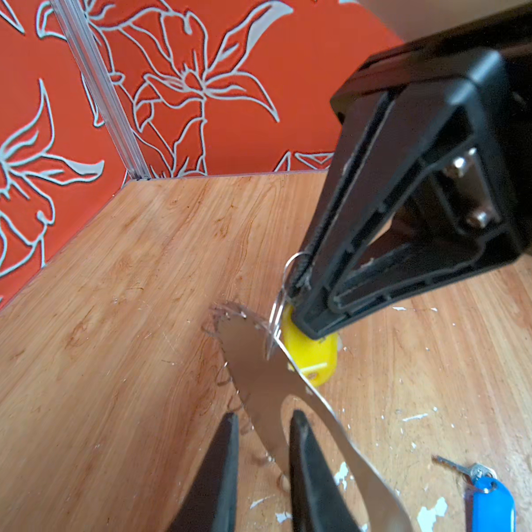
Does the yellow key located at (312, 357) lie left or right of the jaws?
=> Right, that's it.
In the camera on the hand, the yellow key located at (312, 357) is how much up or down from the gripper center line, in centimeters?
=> About 0.2 centimetres up.
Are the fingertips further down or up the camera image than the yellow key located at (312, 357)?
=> The fingertips are further down in the camera image.
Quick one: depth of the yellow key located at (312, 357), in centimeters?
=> The depth is 11.7 centimetres.
